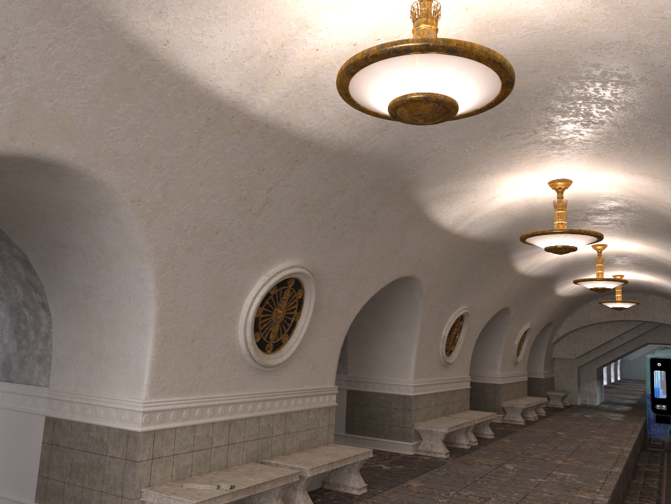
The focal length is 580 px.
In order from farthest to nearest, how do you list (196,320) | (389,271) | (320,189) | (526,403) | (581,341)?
(581,341) → (526,403) → (389,271) → (320,189) → (196,320)

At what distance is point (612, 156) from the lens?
249 inches

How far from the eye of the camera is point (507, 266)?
11496 mm

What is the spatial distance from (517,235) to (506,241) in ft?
0.67

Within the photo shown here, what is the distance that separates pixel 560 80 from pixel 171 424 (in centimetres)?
442

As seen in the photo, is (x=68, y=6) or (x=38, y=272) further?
(x=38, y=272)

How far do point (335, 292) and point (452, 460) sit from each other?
414 centimetres

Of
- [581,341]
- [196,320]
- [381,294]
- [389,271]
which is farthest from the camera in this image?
[581,341]

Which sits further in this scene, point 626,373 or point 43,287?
point 626,373

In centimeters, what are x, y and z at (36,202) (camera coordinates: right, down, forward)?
(-237, -39, 461)

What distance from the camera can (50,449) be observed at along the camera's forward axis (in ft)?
17.7

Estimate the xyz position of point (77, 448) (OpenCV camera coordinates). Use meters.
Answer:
(-2.32, 1.77, 5.23)

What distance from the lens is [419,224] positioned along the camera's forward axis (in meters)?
7.71

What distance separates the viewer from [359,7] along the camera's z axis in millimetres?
3793

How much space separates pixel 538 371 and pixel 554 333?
1.48 metres

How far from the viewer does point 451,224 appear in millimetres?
8282

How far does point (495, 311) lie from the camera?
1334 centimetres

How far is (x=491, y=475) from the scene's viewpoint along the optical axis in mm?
8509

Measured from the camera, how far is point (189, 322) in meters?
5.30

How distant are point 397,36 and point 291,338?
372cm

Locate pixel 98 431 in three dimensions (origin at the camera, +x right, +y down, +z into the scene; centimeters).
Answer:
(-209, 158, 513)

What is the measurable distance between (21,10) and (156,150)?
52.5 inches

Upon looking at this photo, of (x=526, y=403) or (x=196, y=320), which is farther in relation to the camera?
(x=526, y=403)
